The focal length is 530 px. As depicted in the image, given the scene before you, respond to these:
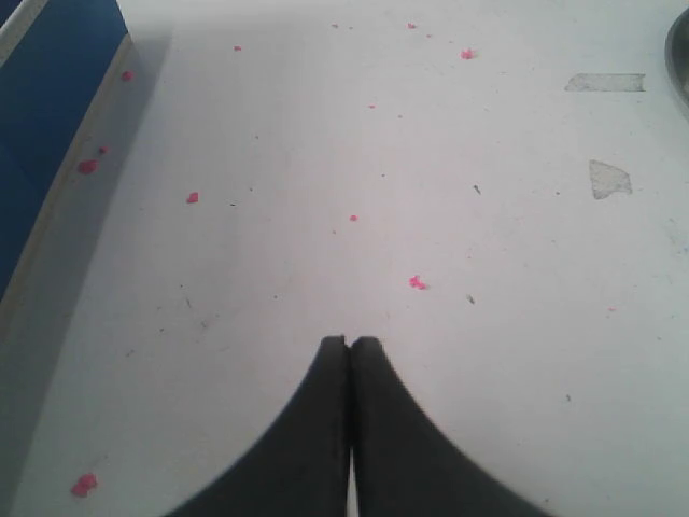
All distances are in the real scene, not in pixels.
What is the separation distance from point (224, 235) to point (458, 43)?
9.21 inches

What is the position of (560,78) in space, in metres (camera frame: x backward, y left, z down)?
(-0.358, -0.146, -0.105)

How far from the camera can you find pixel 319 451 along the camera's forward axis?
7.3cm

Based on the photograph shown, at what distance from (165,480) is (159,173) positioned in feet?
0.584

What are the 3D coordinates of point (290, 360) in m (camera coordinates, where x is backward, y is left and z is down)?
(-0.230, 0.023, 0.055)

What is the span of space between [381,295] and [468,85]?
0.595ft

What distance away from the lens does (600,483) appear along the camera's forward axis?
193 mm

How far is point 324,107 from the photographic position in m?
0.352

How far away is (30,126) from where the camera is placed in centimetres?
28.6

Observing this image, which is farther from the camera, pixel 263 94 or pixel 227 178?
pixel 263 94

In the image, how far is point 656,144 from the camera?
31.0 cm

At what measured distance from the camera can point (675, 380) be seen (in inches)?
8.53

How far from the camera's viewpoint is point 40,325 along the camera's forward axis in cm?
25.0

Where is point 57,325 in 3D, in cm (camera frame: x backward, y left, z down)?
(-24.9, 13.3, 4.2)

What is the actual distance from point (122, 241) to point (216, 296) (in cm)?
6.8

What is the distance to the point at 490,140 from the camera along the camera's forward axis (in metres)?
0.320

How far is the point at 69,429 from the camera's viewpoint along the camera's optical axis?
215mm

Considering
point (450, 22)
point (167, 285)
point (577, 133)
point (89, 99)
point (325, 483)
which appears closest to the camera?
point (325, 483)

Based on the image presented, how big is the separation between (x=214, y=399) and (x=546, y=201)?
0.637 feet

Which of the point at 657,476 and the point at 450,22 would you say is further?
the point at 450,22

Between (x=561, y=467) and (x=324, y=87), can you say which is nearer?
(x=561, y=467)

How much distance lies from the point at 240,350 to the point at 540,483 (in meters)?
0.130

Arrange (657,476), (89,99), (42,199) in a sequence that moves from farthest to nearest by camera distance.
(89,99) > (42,199) > (657,476)
